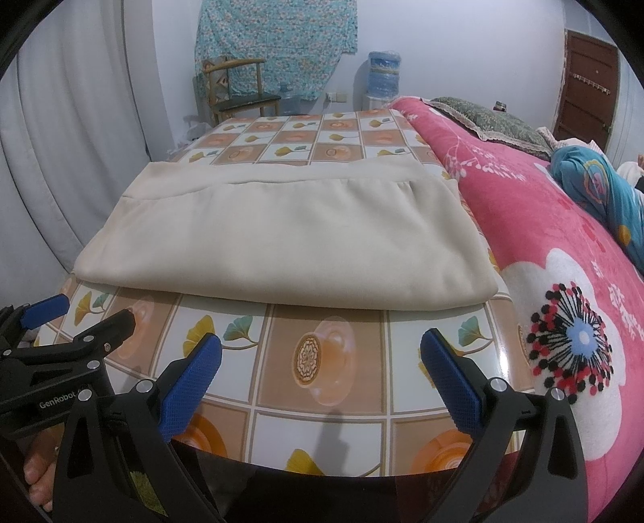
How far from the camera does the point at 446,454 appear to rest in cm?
12.0

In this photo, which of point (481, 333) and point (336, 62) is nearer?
point (481, 333)

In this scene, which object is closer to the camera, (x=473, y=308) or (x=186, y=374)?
(x=186, y=374)

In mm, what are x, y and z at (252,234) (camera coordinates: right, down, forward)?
(-60, -28, 214)

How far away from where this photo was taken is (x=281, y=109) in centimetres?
170.5

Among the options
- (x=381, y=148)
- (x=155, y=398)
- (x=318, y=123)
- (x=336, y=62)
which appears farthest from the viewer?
(x=336, y=62)

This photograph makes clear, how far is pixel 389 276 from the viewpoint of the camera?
19.3cm

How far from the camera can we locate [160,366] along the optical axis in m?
0.171

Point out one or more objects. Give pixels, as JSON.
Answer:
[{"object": "pink floral blanket", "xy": [564, 241]}]

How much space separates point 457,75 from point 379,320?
2.278 meters

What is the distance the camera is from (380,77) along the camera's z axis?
4.677 ft

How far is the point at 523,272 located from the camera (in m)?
0.203

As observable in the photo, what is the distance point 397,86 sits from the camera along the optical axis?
1.483 meters

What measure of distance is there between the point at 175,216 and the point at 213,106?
5.352ft

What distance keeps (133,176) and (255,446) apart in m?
1.880

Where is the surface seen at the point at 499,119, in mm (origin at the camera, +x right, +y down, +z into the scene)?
(559, -455, 513)

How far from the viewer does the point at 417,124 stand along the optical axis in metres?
0.537

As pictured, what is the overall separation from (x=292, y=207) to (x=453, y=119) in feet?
2.147
